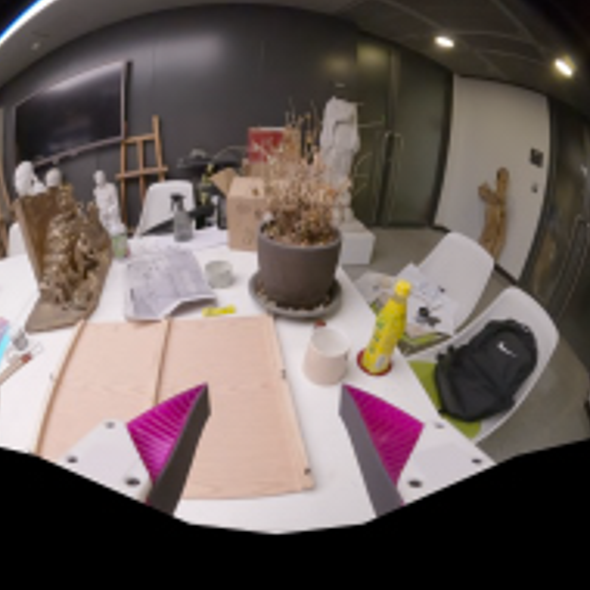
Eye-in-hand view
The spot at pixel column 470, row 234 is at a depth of 327.1 centimetres.
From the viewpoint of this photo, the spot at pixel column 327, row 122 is 199.8 centimetres away.
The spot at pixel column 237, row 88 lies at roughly 197.5 centimetres from the camera.
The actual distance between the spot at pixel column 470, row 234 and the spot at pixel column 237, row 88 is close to 352.0 centimetres.
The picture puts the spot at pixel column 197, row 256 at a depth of 98.7 centimetres.
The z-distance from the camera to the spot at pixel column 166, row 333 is 61.9 centimetres.
